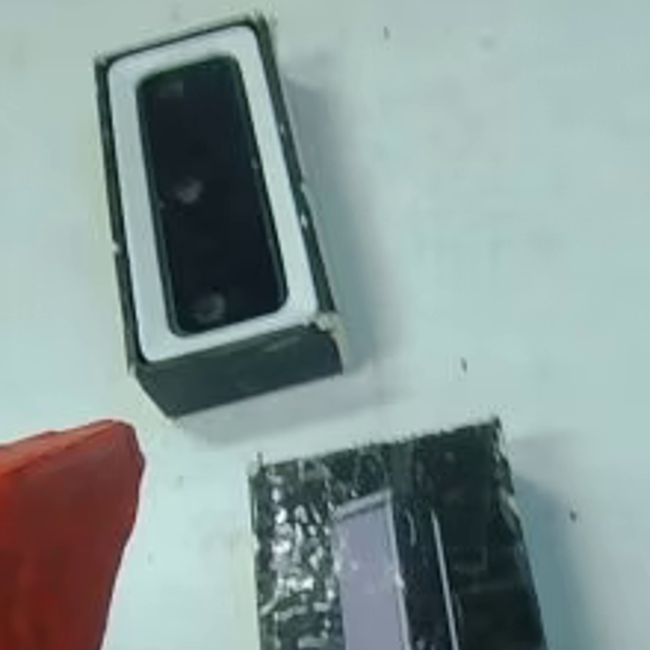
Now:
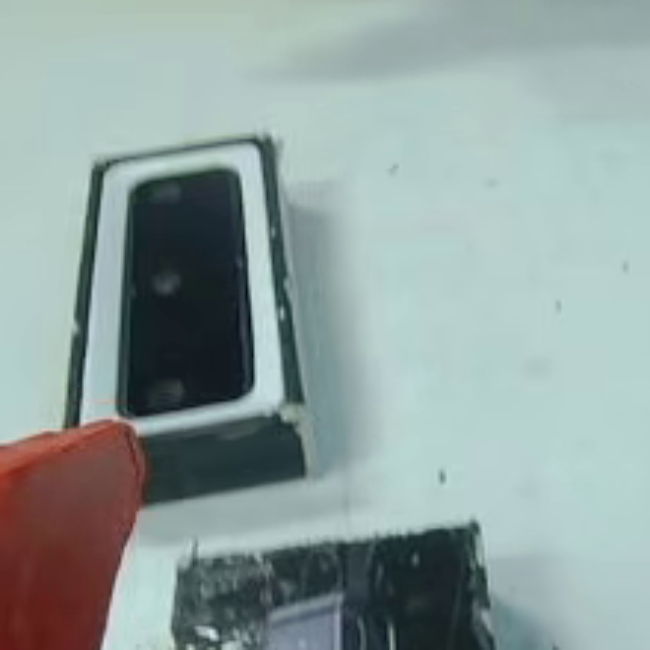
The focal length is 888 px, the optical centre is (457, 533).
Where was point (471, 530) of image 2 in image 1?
[493, 425]
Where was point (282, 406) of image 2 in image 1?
[317, 315]
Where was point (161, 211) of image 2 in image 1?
[169, 109]
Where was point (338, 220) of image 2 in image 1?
[338, 95]
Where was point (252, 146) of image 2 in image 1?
[246, 28]
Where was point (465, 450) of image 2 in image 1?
[481, 335]
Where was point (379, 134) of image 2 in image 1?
out of view
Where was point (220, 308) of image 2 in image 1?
[244, 216]
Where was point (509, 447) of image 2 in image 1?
[521, 329]
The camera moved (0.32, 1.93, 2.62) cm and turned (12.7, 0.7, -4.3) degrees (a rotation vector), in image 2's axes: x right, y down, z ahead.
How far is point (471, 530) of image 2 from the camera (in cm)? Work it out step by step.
In image 1: (493, 425)
Lens distortion: small
With the camera's turn undone = (493, 425) rotated by (-12.7, -0.7, 4.3) degrees = (483, 625)
Shift in y = 625 - 530 = 95 px
Pixels from centre = 625 - 533 = 92 px
Depth = (focal length * move down - pixels from centre * move ahead) / shift = (888 * 1.93 - 92 * 2.62) / 95 = (1713.84 - 241.04) / 95 = 1472.8 / 95 = 15.5 cm
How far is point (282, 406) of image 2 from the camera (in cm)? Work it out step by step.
In image 1: (317, 315)
Lens distortion: small
With the camera's turn undone = (317, 315) rotated by (-12.7, -0.7, 4.3) degrees = (319, 506)
Shift in y = 506 - 406 = 100 px
Pixels from centre = 506 - 533 = -27 px
Depth = (focal length * move down - pixels from centre * move ahead) / shift = (888 * 1.93 - (-27) * 2.62) / 100 = (1713.84 - (-70.74)) / 100 = 1784.58 / 100 = 17.8 cm
